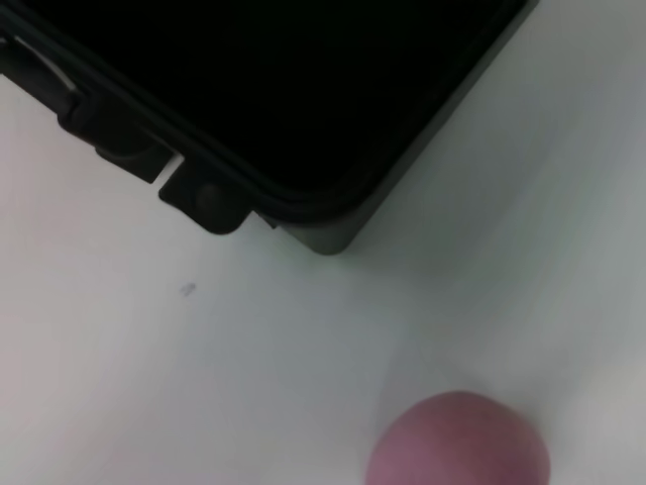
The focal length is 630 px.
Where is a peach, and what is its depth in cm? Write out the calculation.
Location: (459, 445)
Edges: (381, 438), (541, 438)
Apparent size = 541 − 381 = 160 px
Actual size ≈ 5.4 cm
Depth = focal length × actual size ÷ apparent size = 630 × 5.4 ÷ 160 = 21.3 cm
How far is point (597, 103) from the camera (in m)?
0.239
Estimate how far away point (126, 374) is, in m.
0.236
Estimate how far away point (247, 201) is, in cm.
14.1
